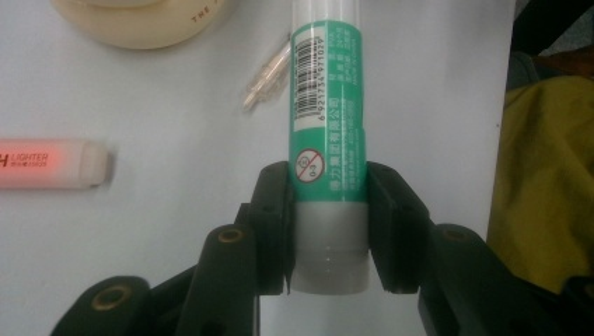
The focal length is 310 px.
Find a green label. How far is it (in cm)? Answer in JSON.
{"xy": [327, 158], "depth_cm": 7.6}
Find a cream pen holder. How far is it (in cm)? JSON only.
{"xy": [129, 24], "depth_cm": 15.6}
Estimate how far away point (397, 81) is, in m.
0.195
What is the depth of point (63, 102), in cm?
16.9
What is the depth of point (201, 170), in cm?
16.9
